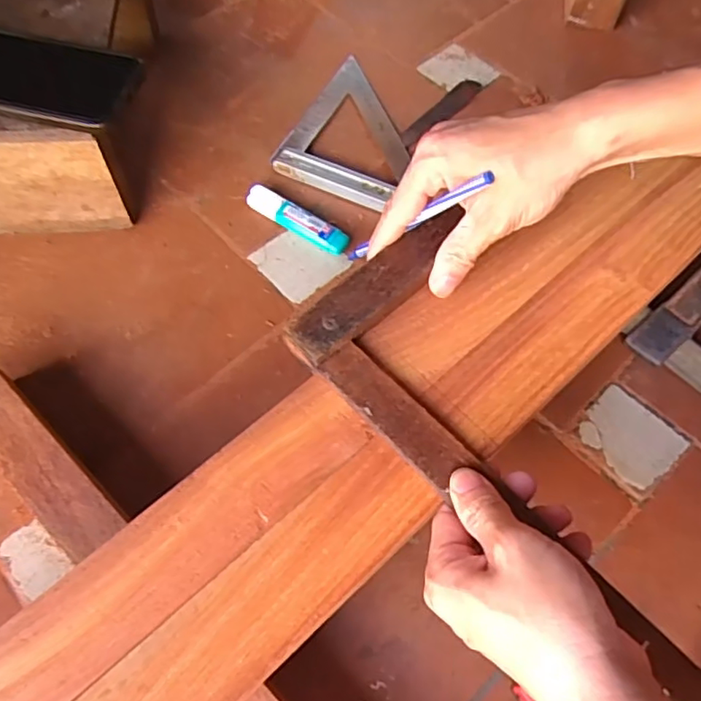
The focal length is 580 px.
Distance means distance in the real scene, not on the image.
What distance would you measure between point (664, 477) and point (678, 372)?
9.0cm

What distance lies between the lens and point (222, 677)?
0.915 feet

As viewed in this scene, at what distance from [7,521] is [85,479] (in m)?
0.092

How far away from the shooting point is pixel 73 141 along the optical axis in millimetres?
448

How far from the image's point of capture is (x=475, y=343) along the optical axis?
14.92 inches

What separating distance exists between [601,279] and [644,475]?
0.531 ft

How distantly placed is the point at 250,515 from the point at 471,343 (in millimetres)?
176

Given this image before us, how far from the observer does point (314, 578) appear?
0.304m

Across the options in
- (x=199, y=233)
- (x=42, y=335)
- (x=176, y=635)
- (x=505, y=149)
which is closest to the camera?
(x=176, y=635)

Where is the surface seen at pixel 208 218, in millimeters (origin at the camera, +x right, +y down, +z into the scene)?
(-136, -126, 556)

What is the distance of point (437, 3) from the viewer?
740mm

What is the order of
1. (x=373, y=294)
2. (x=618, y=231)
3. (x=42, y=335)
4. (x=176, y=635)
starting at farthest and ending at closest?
(x=42, y=335), (x=618, y=231), (x=373, y=294), (x=176, y=635)

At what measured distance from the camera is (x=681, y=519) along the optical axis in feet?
1.431

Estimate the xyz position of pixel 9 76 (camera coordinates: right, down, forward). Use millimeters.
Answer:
(-268, -214, 455)

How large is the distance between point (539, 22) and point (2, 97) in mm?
600

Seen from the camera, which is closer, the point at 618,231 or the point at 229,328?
the point at 618,231

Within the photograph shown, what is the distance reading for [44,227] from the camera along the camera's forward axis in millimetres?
528

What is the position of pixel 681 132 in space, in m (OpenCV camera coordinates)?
(0.175, -0.115, 0.323)

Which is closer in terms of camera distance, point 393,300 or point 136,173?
point 393,300

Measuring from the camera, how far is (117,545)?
30.6 cm

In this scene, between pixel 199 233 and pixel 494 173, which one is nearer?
pixel 494 173

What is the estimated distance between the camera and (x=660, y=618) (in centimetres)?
39.9

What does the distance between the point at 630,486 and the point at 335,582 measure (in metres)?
0.265
